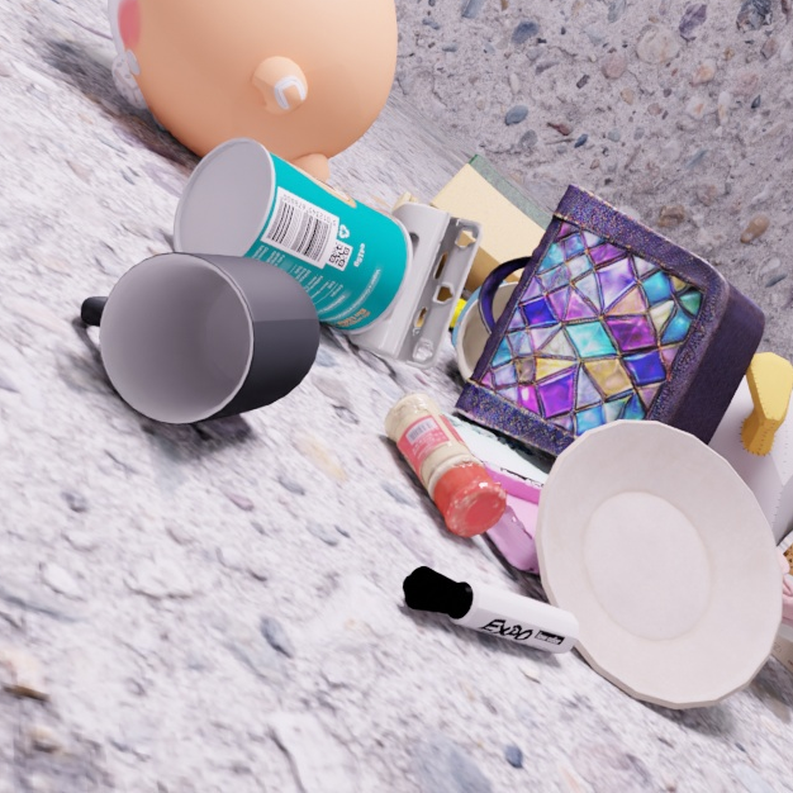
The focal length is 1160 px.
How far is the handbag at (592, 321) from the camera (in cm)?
93.6
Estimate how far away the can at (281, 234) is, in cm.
84.9
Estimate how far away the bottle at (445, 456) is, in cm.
75.3
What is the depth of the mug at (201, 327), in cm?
61.6
